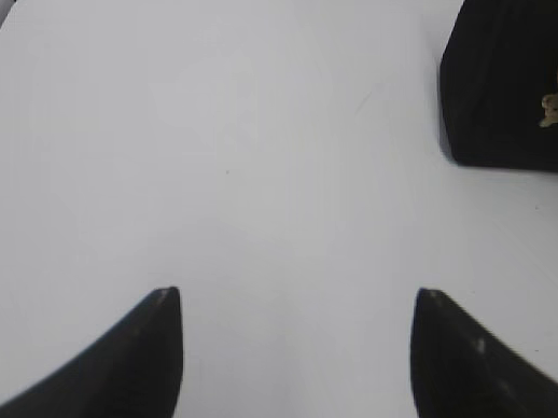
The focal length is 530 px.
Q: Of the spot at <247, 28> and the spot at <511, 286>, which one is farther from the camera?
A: The spot at <247, 28>.
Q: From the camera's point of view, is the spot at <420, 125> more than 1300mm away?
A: No.
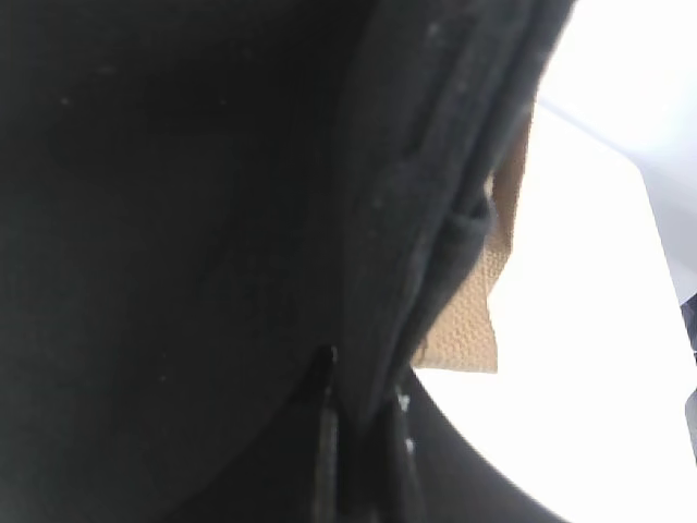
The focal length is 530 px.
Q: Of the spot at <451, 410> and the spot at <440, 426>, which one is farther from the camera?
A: The spot at <451, 410>.
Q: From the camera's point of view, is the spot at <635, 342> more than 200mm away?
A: Yes.
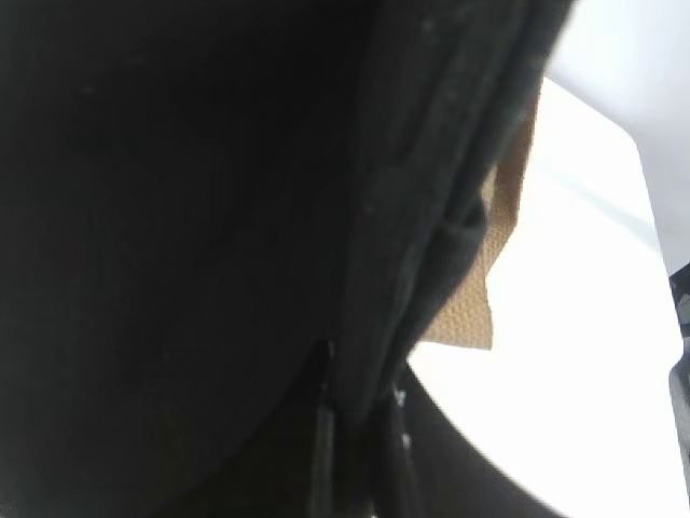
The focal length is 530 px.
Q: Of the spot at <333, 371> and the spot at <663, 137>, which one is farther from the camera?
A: The spot at <663, 137>.
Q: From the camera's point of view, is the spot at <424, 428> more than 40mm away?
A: Yes.
